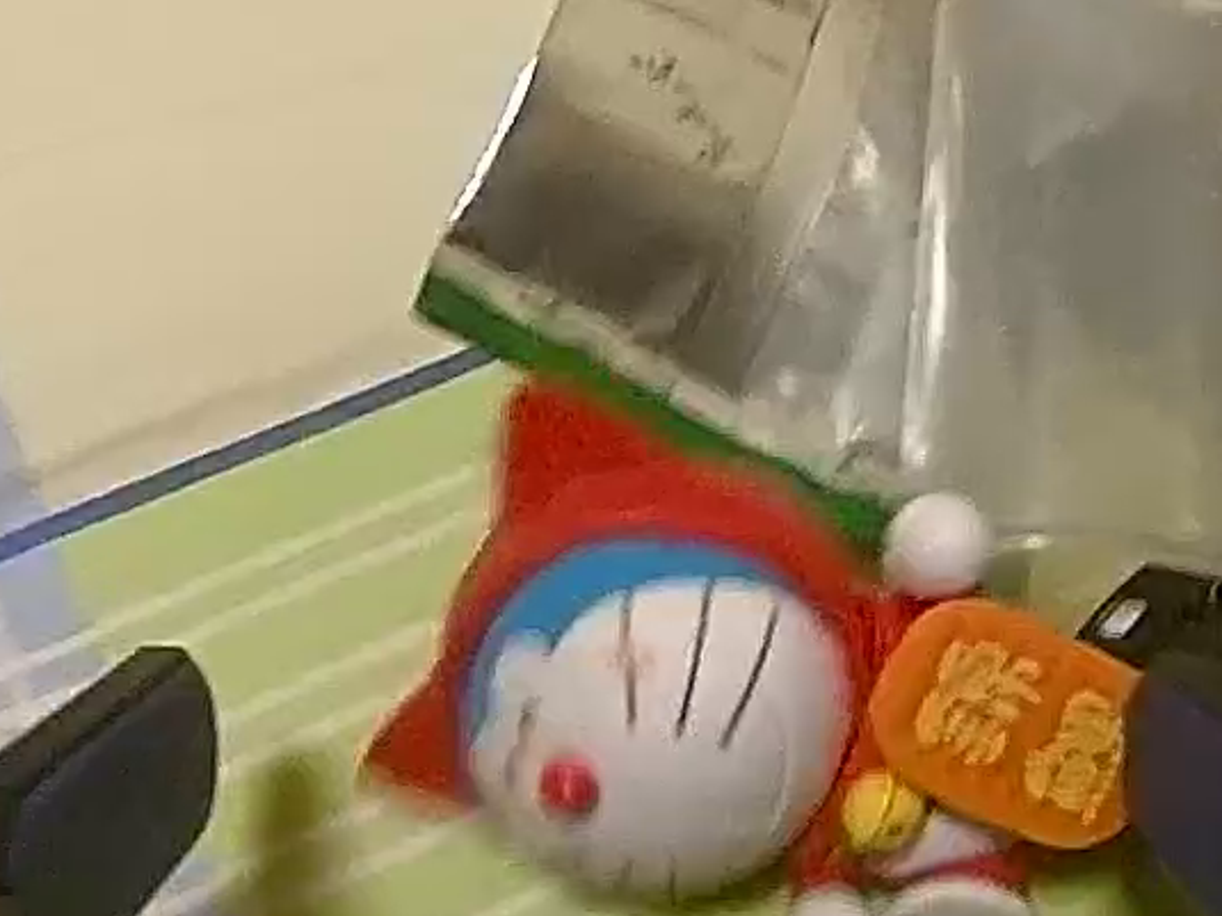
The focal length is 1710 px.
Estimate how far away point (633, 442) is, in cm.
18.7
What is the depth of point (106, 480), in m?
0.202
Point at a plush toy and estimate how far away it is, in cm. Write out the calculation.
Position in the image: (663, 643)
Opposite edges: (674, 896), (835, 535)
Apparent size = sqrt((835 - 674)^2 + (896 - 535)^2) = 395 px
Real size ≈ 3.8 cm
Distance from the camera = focal length * real size / apparent size = 1710 * 3.8 / 395 = 16.5 cm
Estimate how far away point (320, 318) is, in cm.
22.1
